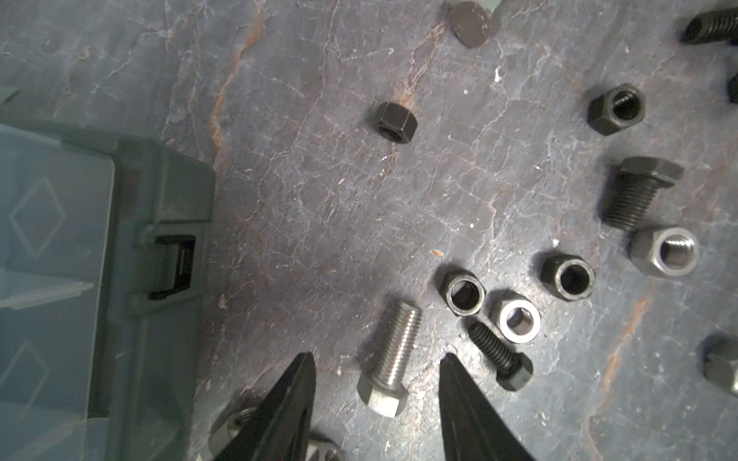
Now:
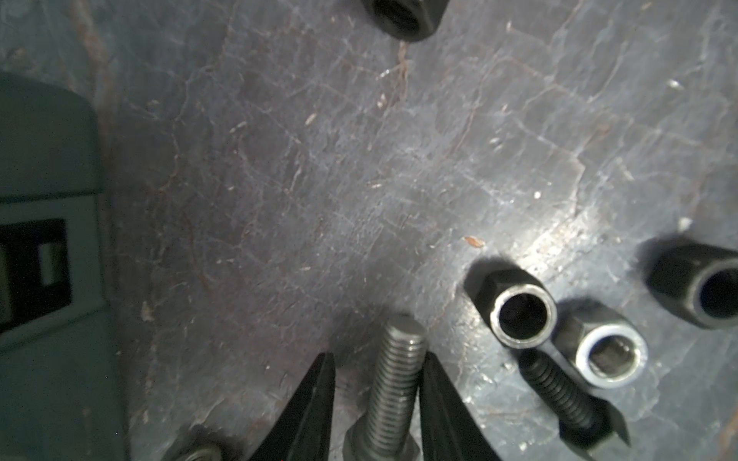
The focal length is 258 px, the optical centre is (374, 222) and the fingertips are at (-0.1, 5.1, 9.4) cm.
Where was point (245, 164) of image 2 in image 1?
[300, 206]
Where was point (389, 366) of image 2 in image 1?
[398, 326]
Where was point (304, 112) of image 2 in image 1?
[338, 177]
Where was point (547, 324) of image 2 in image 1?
[480, 300]
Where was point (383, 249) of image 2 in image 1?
[382, 258]
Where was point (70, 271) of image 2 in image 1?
[192, 267]
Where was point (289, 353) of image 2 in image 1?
[318, 330]
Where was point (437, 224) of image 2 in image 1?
[414, 242]
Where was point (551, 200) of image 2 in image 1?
[479, 228]
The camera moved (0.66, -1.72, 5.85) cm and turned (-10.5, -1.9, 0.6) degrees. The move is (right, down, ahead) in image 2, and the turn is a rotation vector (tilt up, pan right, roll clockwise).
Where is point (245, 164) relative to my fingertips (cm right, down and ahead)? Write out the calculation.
Match in image 1: (300, 206)
Lens distortion: small
Without the rotation = (300, 206) rotated by (10.5, 1.9, -0.6) degrees = (307, 159)
Disparity in x = 307 − 245 = 62 px
Pixels from centre = 307 − 374 = -67 px
Depth = (focal length × move right − pixels from centre × move ahead) ÷ disparity = (258 × 0.66 − (-67) × 5.85) ÷ 62 = (170.28 − (-391.95)) ÷ 62 = 562.23 ÷ 62 = 9.1 cm
Right of the camera = (x − centre x) × depth ÷ focal length = (245 − 374) × 9.1 ÷ 258 = -4.5 cm
Down from the camera = (y − centre y) × depth ÷ focal length = (164 − 222) × 9.1 ÷ 258 = -2.0 cm
Offset = (right, down, depth) − fingertips = (-4.5, -2.0, 9.1) − (-0.1, 5.1, 9.4) = (-4.4, -7.1, -0.3) cm
If I closed now, would that point be between the fingertips? no
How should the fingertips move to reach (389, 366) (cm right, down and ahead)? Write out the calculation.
Match in image 1: (398, 326)
Lens distortion: small
Without the rotation = (398, 326) rotated by (10.5, 1.9, -0.6) degrees = (406, 274)
Disparity in y = 274 − 366 = -92 px
Pixels from centre = 274 − 222 = 52 px
Depth = (focal length × move down − pixels from centre × move ahead) ÷ disparity = (258 × (-1.72) − 52 × 5.85) ÷ (-92) = (-443.76 − 304.2) ÷ (-92) = -747.96 ÷ (-92) = 8.1 cm
Right of the camera ≈ 0.5 cm
Down from the camera ≈ 4.3 cm
Offset = (right, down, depth) − fingertips = (0.5, 4.3, 8.1) − (-0.1, 5.1, 9.4) = (0.6, -0.8, -1.3) cm
If I closed now, would that point be between the fingertips? maybe
